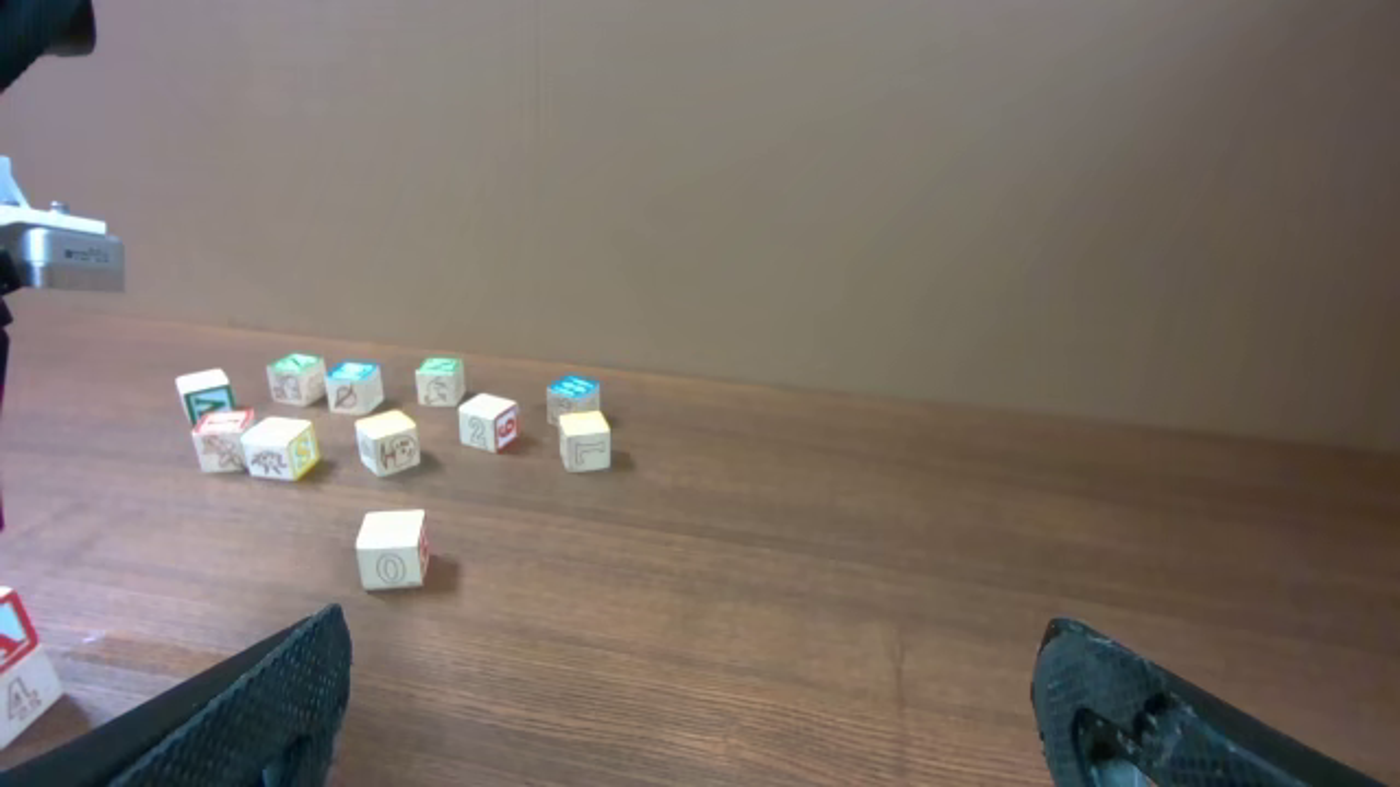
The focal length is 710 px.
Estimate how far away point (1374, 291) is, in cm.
53.4
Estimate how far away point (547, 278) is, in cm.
63.0
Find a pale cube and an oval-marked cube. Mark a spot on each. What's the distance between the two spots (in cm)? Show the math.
Pale cube: pixel (390, 545), depth ≈ 35.9 cm
Oval-marked cube: pixel (278, 447), depth ≈ 44.6 cm
Offset in the image plane ≈ 11.7 cm
Depth offset = 44.6 − 35.9 = 8.7 cm
Straight-line distance = √(offset in the image plane² + depth offset²) = √(11.7² + 8.7²) = 14.6 cm
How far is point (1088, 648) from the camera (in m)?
0.083
